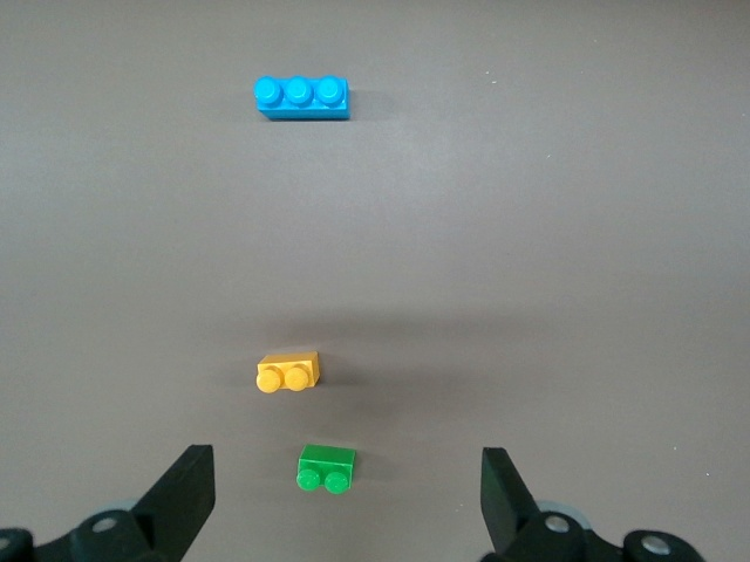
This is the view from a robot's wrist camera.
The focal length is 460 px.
Q: Would the yellow block near (295,371) be too far away for the gripper fingertips to reach if they can move at most 60 centimetres in a straight line?
A) No
B) Yes
A: A)
Q: The green brick near (324,465) left of the hand?
A) No
B) Yes
A: B)
Q: In the image, is the yellow block near (295,371) down or up with respect to the green brick near (324,465)?
A) up
B) down
A: A)
